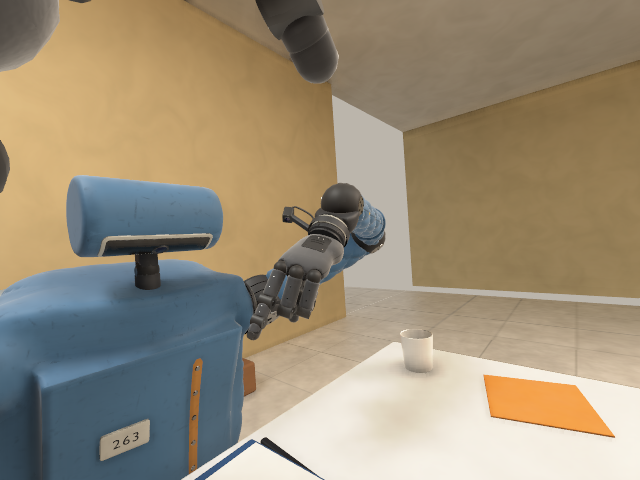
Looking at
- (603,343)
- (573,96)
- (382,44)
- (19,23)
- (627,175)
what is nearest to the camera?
(19,23)

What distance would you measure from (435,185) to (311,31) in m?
6.208

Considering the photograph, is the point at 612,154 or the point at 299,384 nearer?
the point at 299,384

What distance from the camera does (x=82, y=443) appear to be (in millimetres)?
417

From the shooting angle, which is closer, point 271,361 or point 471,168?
point 271,361

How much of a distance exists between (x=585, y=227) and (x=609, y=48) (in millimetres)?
2332

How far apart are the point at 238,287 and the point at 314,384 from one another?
1892mm

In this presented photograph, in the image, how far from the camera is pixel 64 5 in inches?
76.30

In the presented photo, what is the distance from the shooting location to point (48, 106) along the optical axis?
73.00 inches

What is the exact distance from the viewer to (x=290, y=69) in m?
3.501

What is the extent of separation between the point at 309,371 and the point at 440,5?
3542 mm

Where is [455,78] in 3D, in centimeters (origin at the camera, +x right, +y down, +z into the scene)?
(189.9, -226.4, 415.3)

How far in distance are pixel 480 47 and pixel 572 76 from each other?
1.973 meters

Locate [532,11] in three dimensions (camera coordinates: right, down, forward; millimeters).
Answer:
(2118, -2278, 2954)

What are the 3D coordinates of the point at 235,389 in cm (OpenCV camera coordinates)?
(-18.5, 32.7, 64.8)

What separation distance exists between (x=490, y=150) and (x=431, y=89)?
164.7cm

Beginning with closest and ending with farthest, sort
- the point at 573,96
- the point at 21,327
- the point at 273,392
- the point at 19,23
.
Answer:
the point at 19,23, the point at 21,327, the point at 273,392, the point at 573,96

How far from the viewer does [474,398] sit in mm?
528

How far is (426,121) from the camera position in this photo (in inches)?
223.83

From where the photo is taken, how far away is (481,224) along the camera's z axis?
5.301 meters

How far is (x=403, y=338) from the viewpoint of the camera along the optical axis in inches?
25.68

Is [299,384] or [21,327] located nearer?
[21,327]

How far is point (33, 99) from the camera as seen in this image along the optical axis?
5.917ft
